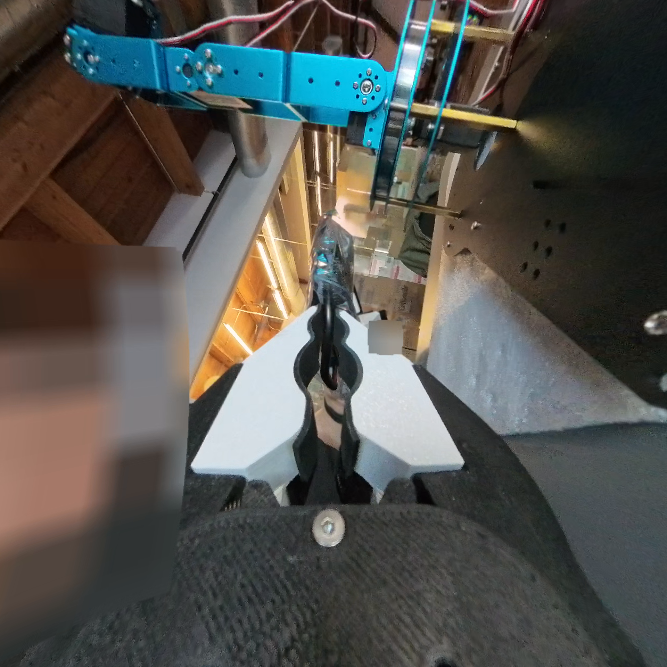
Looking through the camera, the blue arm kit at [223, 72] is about 18.4 centimetres away.
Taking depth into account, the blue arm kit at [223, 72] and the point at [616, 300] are 24.5 centimetres apart.
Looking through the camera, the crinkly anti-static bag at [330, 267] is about 14.4 centimetres away.
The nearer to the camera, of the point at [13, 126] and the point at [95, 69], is the point at [95, 69].
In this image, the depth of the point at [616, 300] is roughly 6.7 centimetres.
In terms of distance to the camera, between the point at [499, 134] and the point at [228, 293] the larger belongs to the point at [228, 293].
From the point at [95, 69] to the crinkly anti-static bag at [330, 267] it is 23.0 centimetres.
